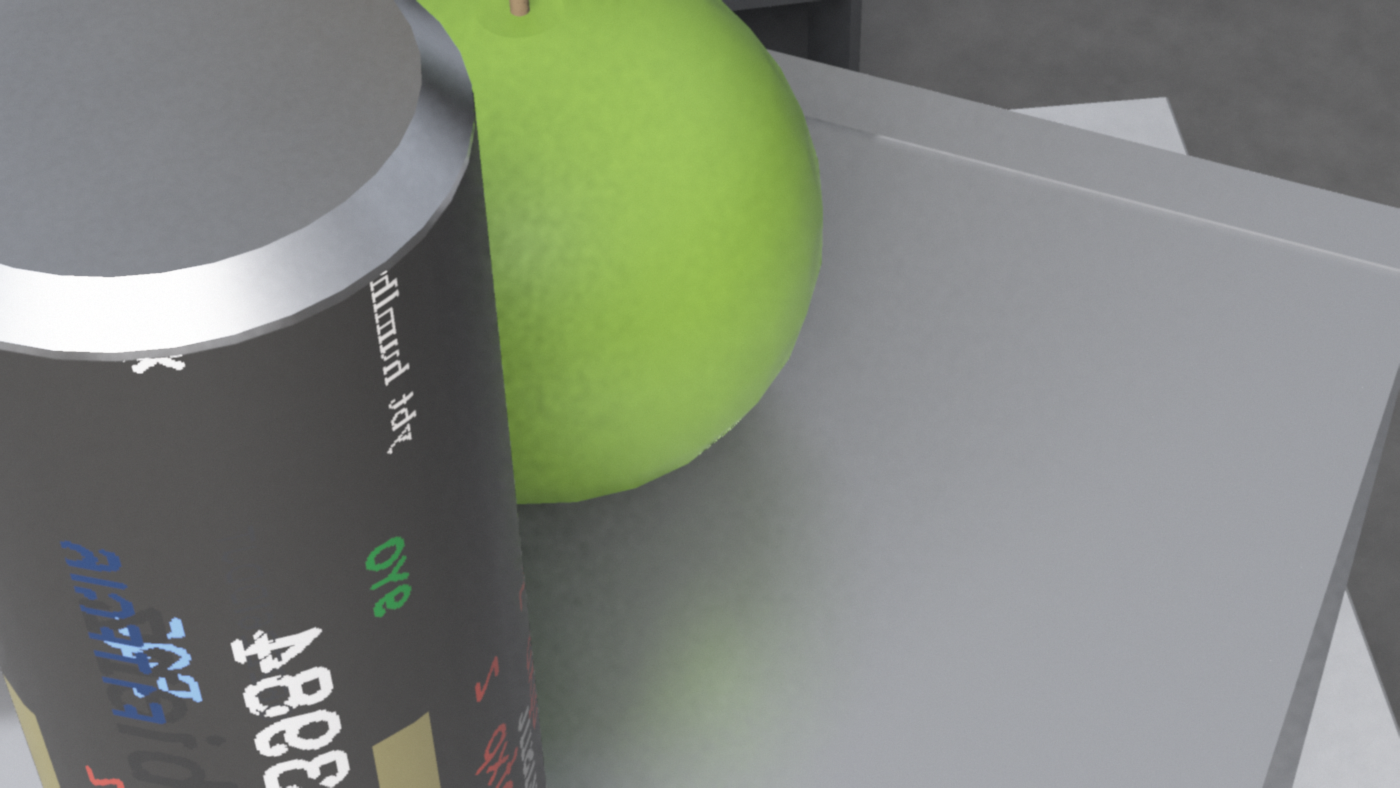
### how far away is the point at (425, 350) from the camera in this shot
20.9 cm

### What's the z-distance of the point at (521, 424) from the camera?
31.4 cm

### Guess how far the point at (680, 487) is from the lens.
35.5 cm

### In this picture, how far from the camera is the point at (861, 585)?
34.2 cm

